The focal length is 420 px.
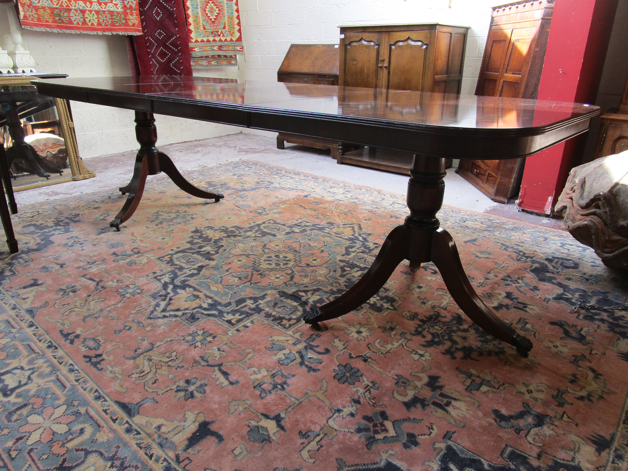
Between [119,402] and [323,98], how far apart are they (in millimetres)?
1218

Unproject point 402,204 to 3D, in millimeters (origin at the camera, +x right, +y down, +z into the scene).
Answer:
(602, -212, 2820)

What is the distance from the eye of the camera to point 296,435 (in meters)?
1.07

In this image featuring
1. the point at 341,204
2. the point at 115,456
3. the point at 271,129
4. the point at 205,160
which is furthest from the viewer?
the point at 205,160

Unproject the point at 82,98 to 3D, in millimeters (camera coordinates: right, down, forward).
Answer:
(-1163, -687, 2086)

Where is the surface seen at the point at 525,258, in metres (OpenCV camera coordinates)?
(1.05, 0.11, 2.07)

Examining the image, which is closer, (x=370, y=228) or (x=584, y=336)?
(x=584, y=336)

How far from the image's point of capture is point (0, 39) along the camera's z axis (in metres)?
3.36

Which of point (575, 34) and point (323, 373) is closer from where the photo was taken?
point (323, 373)

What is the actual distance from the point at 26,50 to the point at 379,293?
11.5 feet

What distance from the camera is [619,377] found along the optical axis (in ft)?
4.24

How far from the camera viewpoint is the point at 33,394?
1.20 metres

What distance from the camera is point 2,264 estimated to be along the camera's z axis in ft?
6.43

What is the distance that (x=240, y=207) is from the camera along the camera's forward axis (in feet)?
8.93

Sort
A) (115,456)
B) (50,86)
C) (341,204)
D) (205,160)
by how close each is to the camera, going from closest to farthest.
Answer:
(115,456) → (50,86) → (341,204) → (205,160)

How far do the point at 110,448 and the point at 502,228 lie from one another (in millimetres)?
2232

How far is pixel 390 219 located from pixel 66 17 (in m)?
3.31

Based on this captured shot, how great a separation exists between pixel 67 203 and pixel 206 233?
1170mm

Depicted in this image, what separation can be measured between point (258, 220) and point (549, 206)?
1853mm

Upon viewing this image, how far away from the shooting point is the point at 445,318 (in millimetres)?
1581

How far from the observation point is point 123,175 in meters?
3.50

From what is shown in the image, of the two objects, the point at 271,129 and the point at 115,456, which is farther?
the point at 271,129

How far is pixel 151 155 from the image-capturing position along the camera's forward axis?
8.23ft
